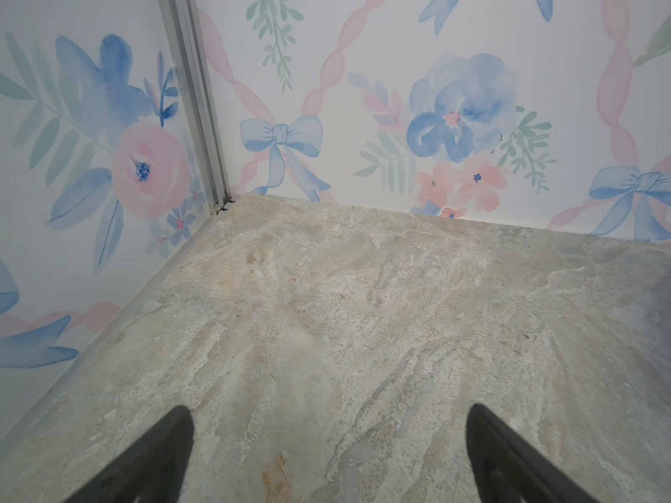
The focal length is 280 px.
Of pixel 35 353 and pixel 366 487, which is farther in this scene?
pixel 35 353

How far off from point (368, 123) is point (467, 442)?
43.1 centimetres

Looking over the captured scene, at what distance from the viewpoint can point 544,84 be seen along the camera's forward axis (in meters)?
0.40

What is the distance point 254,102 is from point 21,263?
346 mm

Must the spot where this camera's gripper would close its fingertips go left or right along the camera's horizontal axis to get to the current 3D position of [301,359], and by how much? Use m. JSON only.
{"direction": "left", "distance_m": 0.030}

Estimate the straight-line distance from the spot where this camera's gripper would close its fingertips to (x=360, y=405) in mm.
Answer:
160

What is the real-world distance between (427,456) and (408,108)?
16.16 inches

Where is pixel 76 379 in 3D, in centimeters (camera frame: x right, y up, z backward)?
(-22.5, -10.4, -23.8)

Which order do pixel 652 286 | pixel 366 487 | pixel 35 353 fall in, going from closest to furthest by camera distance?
1. pixel 366 487
2. pixel 35 353
3. pixel 652 286

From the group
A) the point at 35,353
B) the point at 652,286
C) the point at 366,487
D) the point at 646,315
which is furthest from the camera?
the point at 652,286

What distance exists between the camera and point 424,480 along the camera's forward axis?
19.8cm

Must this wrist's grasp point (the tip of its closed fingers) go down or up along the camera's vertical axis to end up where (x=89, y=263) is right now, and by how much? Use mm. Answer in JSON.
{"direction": "up", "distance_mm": 41}

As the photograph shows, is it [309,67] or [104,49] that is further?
[309,67]

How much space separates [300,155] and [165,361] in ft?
1.16

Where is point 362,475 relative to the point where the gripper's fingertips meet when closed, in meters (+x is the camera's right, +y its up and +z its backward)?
(0.021, -0.096, -0.105)

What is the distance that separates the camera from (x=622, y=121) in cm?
40.5

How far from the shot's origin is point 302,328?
0.29 metres

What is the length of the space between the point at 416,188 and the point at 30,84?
0.47m

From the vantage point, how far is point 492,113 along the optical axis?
420mm

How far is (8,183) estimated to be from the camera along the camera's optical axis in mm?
230

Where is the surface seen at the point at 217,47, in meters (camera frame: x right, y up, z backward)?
(-0.176, 0.283, -0.422)

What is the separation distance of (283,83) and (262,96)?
4.0cm

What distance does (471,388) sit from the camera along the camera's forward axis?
0.25 meters

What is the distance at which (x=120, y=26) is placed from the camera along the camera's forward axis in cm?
31.9

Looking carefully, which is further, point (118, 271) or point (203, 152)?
point (203, 152)

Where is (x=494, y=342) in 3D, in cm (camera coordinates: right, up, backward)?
(16.3, -8.8, -29.2)

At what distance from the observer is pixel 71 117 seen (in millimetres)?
275
